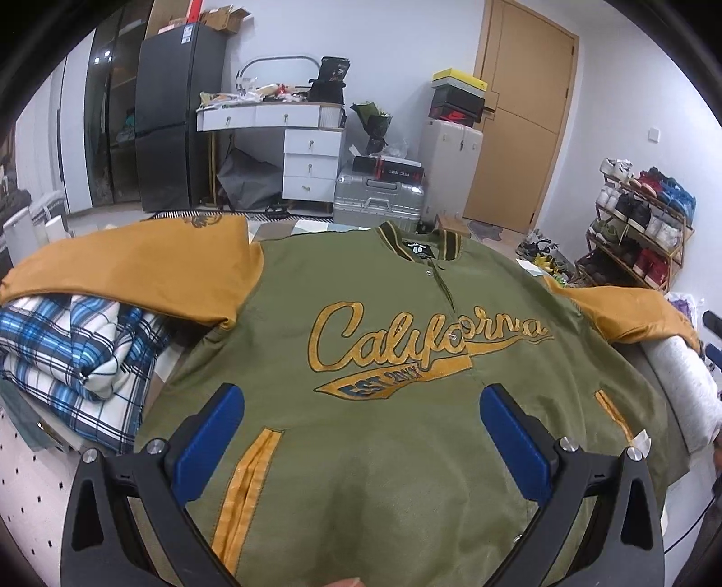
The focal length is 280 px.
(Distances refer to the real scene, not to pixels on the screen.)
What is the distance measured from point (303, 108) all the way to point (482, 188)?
1.459 m

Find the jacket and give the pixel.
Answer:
[384, 361]

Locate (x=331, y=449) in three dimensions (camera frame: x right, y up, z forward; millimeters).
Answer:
(-24, -119, 213)

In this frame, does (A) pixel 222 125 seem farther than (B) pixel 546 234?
No

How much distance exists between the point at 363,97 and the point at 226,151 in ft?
3.347

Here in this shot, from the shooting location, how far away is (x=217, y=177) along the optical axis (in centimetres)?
156.6

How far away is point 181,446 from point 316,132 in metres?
1.689

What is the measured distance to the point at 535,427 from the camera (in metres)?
0.072

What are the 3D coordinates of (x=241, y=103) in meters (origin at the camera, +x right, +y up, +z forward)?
(-0.791, 1.367, 1.351)

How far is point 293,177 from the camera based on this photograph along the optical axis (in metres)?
1.545

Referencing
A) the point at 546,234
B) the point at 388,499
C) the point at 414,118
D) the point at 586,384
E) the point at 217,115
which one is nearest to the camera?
the point at 388,499

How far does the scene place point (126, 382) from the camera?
0.163 meters

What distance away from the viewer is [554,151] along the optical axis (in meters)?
1.623

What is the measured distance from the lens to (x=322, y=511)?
168 millimetres

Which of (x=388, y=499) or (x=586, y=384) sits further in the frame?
(x=586, y=384)

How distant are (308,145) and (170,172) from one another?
1.021 m

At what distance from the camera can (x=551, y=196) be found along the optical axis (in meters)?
1.951

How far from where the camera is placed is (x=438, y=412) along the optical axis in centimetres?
25.8
